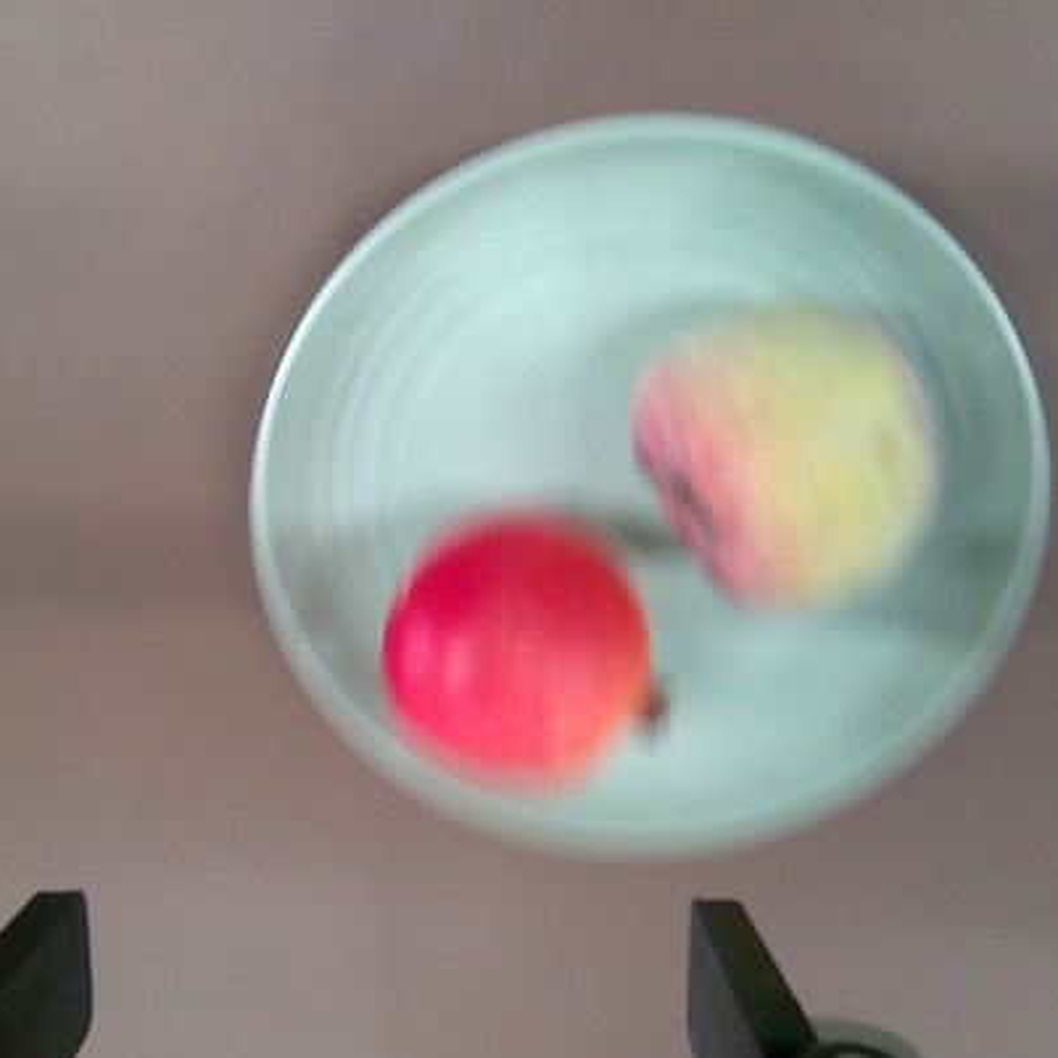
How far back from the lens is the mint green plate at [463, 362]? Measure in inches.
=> 12.0 inches, roughly.
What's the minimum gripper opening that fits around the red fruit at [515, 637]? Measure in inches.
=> About 2.9 inches across.
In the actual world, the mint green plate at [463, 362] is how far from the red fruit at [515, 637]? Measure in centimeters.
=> 8.9 centimeters or so.
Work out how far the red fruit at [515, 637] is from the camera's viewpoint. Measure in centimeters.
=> Approximately 26.7 centimeters.
